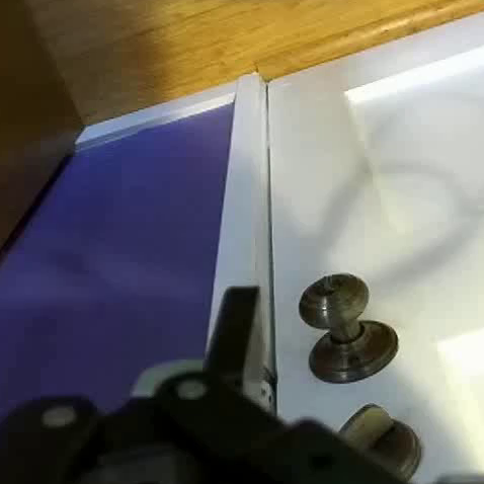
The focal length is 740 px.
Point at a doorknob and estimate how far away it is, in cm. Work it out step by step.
Pixel: (353, 349)
Endpoints: (312, 284), (368, 376)
Apparent size = sqrt((368 - 312)^2 + (376 - 284)^2) = 108 px
Physical size: about 7.8 cm
Distance from the camera = focal length * physical size / apparent size = 740 * 7.8 / 108 = 53.4 cm
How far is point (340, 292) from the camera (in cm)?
52.2
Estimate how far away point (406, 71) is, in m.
1.178
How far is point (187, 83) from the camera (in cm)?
137.5
